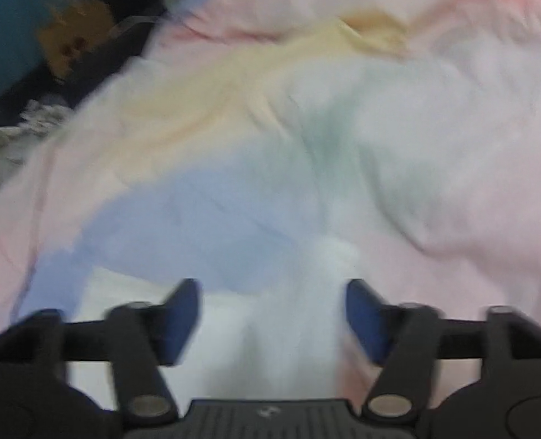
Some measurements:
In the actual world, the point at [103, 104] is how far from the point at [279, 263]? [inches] I'd say 17.5 in.
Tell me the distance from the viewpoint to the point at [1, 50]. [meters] Looks like 1.229 m.
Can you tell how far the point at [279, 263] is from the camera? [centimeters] Maybe 29.9 cm.
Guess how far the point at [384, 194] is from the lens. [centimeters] 27.7 cm, roughly.
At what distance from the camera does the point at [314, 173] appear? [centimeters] 34.4 cm from the camera.
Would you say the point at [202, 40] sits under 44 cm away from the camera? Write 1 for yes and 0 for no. 0
